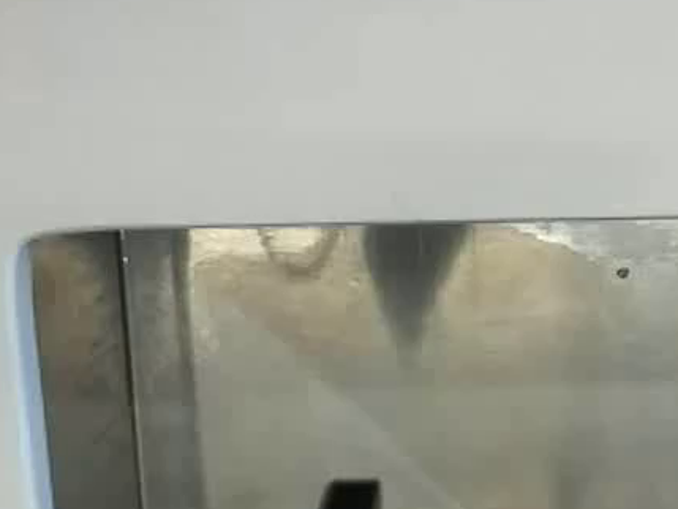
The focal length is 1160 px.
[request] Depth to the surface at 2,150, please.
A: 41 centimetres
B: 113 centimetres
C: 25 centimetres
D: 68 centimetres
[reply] A
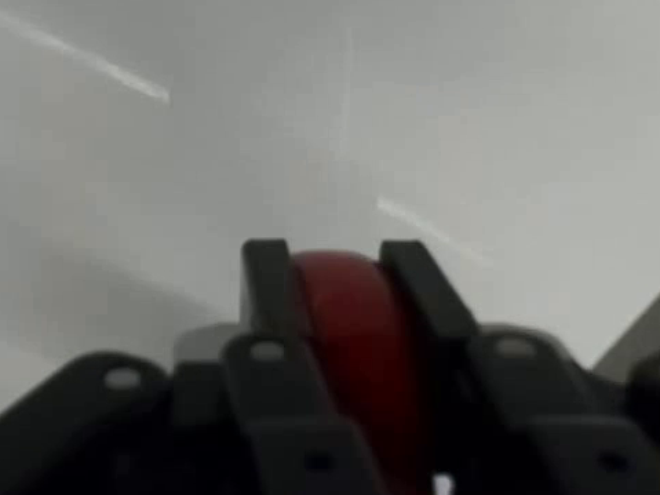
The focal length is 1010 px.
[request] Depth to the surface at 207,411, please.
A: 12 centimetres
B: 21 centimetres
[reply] A
